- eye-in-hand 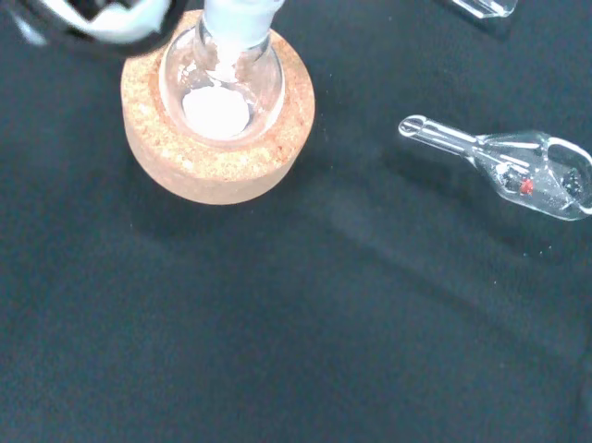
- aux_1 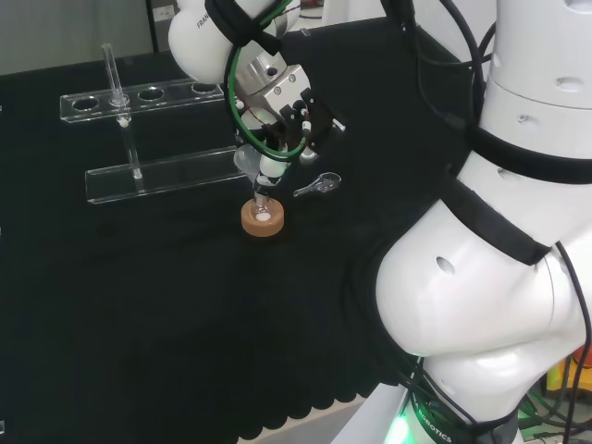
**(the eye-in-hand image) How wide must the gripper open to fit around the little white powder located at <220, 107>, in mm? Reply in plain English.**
To grasp the little white powder located at <220, 107>, the gripper must open about 25 millimetres.

